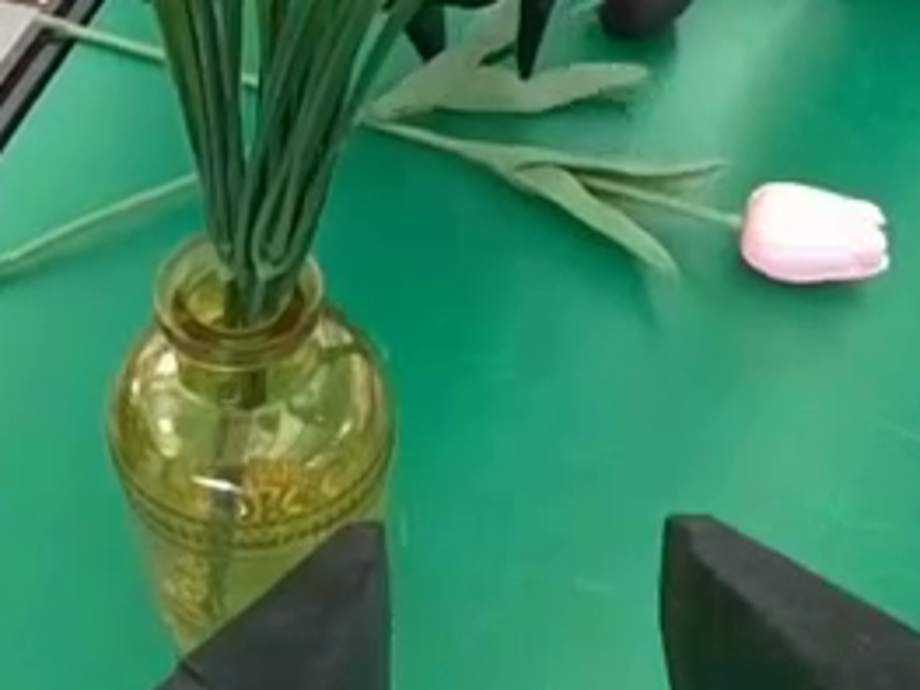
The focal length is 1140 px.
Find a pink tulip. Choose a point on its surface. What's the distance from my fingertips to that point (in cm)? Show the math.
Where the fingertips would meet: at (506, 577), depth ≈ 10.9 cm
Pink tulip: at (809, 239), depth ≈ 40.8 cm
Ahead = object depth - fingertip depth = 40.8 - 10.9 = 29.9 cm
Right of the fingertips ≈ 13.8 cm
Down from the fingertips ≈ -7.0 cm
Straight-line distance = sqrt(ahead^2 + right^2 + down^2) = sqrt(29.9^2 + 13.8^2 + (-7.0)^2) = 33.7 cm
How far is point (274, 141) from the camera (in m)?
0.196
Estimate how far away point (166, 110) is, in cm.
47.4
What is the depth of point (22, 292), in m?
0.414
